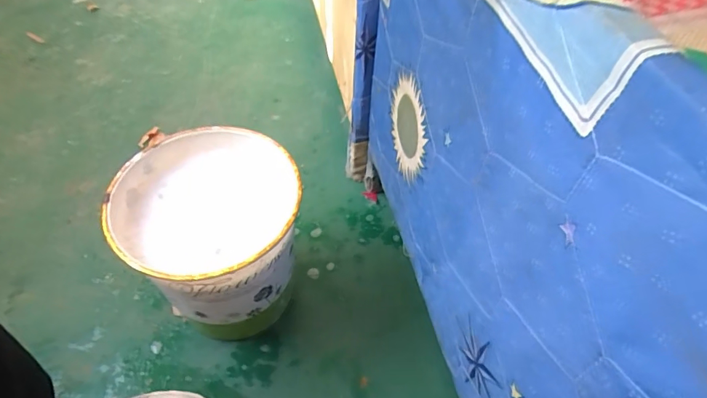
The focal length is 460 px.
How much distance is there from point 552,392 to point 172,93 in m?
0.925

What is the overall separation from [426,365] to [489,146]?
0.382 metres

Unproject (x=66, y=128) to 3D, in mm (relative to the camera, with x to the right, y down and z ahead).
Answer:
(-577, -142, 902)

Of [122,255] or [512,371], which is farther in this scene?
[122,255]

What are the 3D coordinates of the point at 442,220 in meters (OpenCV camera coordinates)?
(0.085, 0.021, 0.448)

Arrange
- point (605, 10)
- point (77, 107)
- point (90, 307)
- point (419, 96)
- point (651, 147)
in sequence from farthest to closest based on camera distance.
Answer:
point (77, 107), point (90, 307), point (419, 96), point (605, 10), point (651, 147)

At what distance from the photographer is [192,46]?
1112mm

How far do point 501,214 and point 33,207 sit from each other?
80.3 cm

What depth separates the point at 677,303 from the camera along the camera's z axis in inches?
7.78

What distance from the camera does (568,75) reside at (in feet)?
0.803

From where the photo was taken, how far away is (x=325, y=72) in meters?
1.037

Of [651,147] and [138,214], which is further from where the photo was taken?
[138,214]

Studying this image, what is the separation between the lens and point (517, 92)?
0.966 feet

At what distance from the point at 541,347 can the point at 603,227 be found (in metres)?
0.112

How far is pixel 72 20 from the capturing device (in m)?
1.171

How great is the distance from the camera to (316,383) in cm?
60.6

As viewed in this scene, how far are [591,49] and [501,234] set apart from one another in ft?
0.480

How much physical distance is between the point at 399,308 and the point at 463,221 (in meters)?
0.307

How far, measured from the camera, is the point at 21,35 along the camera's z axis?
3.742ft

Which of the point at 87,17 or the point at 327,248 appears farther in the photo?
the point at 87,17

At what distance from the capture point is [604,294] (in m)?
0.239

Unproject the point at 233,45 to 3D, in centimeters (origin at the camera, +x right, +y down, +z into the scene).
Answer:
(-29.5, -37.6, 112.5)

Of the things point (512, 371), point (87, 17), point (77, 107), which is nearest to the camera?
point (512, 371)
